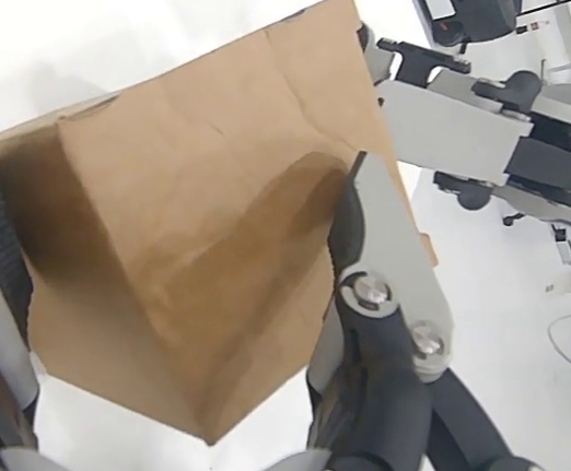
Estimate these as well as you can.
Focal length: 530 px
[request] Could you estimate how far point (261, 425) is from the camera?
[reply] 27.0cm
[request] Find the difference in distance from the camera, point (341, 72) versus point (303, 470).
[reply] 7.0cm
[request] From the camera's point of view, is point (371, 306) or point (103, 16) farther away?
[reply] Point (103, 16)
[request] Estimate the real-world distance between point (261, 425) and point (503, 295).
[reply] 314.2cm
